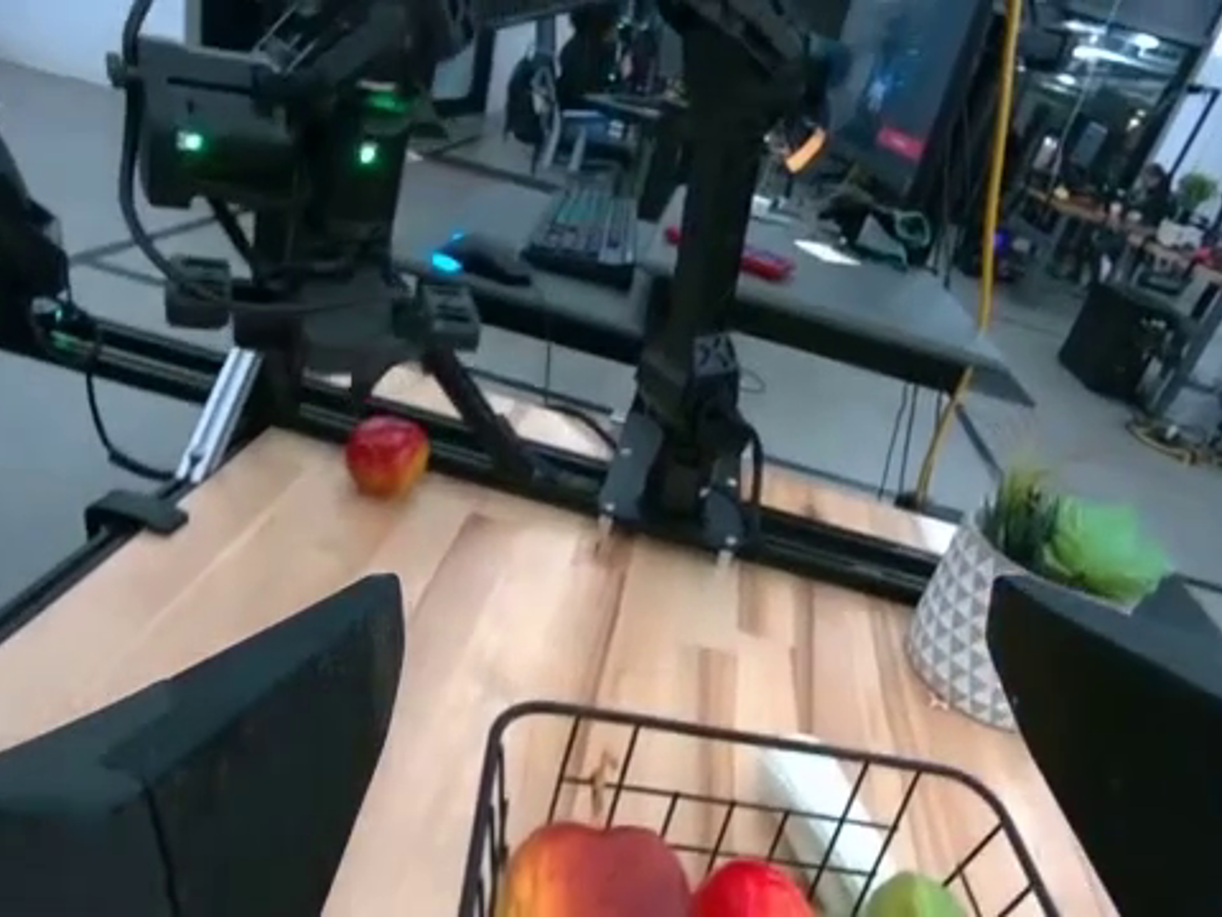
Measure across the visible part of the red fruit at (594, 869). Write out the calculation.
Physical size ≈ 5.9 cm
Edges: (507, 869), (681, 869)
Size in pixels = 681 - 507 = 174 px
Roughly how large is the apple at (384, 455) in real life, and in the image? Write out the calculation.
Physical size ≈ 6.3 cm
Edges: (344, 455), (426, 455)
Size in pixels = 426 - 344 = 82 px
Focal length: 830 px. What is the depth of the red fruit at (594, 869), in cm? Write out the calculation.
Distance = focal length · physical size / size in pixels = 830 · 5.9 / 174 = 28.1 cm
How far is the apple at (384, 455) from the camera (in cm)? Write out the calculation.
Distance = focal length · physical size / size in pixels = 830 · 6.3 / 82 = 63.8 cm
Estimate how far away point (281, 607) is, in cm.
53.2
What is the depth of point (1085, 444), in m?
4.223
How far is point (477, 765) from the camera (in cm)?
46.3
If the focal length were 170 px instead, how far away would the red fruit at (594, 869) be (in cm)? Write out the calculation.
Distance = focal length · physical size / size in pixels = 170 · 5.9 / 174 = 5.8 cm
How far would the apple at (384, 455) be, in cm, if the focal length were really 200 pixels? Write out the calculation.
Distance = focal length · physical size / size in pixels = 200 · 6.3 / 82 = 15.4 cm
